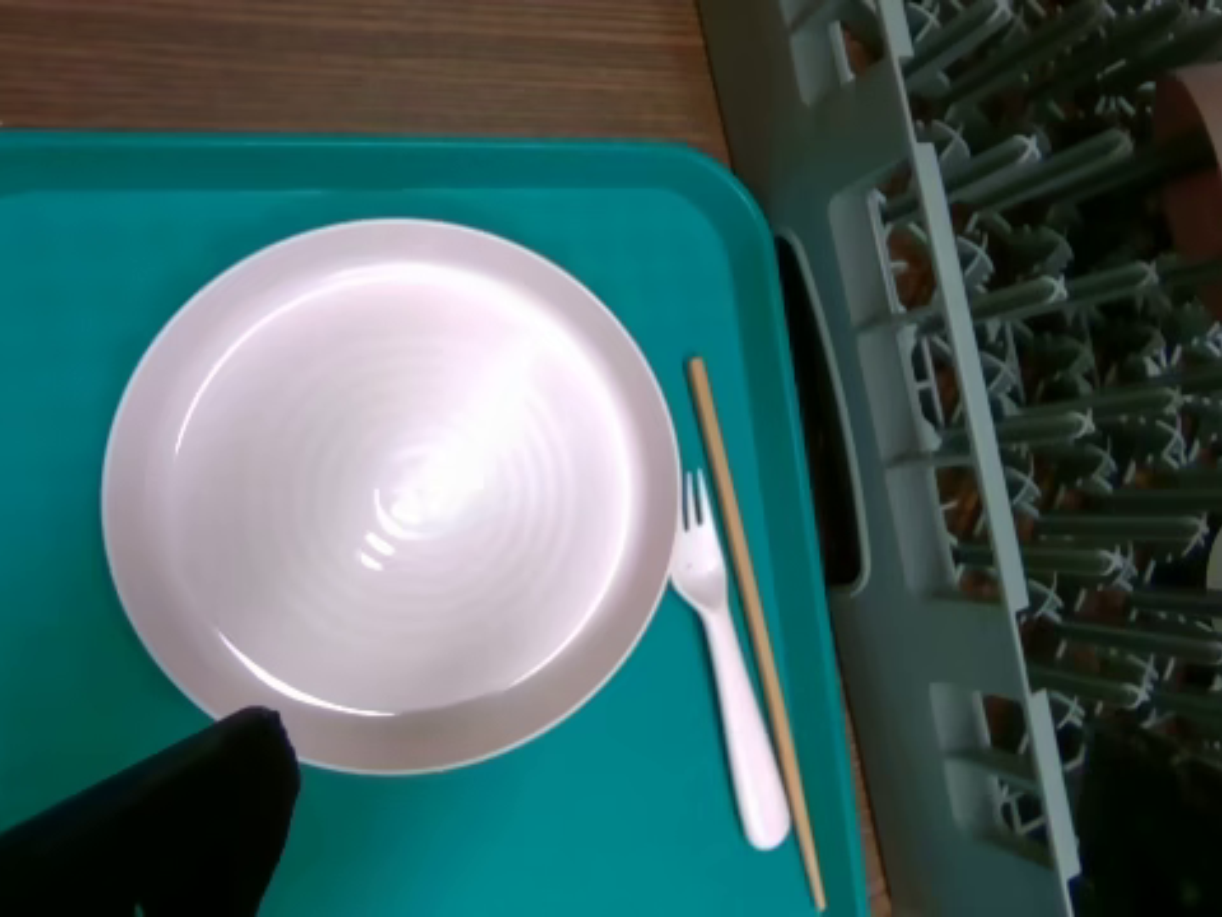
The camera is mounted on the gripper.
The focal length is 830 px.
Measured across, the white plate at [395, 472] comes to 18.5 centimeters.
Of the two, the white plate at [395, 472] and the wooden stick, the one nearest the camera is the white plate.
